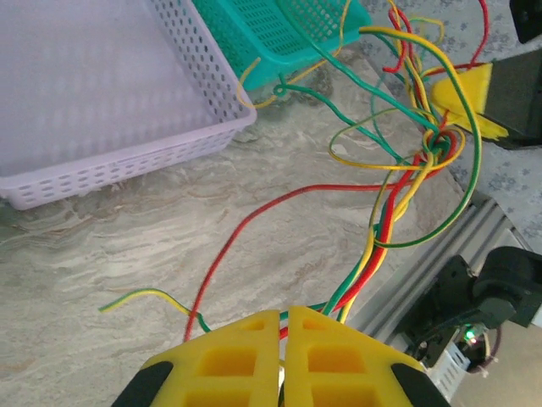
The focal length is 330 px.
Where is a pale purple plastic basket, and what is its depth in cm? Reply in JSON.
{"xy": [113, 103], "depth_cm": 39.0}
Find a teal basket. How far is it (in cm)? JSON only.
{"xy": [281, 46], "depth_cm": 56.9}
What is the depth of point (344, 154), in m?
0.537
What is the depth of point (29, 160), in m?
0.325
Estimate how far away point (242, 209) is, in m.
0.415
